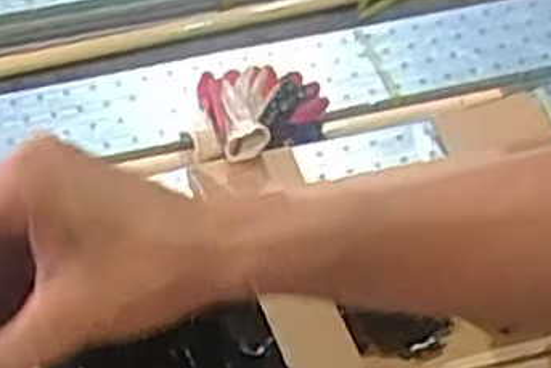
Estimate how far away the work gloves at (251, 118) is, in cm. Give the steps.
Opposite edges: (197, 104), (329, 104)
Real size ≈ 16.7 cm
Apparent size = 329 - 197 = 132 px
Focal length ≈ 1040 px
Depth = focal length · real size / apparent size = 1040 · 16.7 / 132 = 131.6 cm
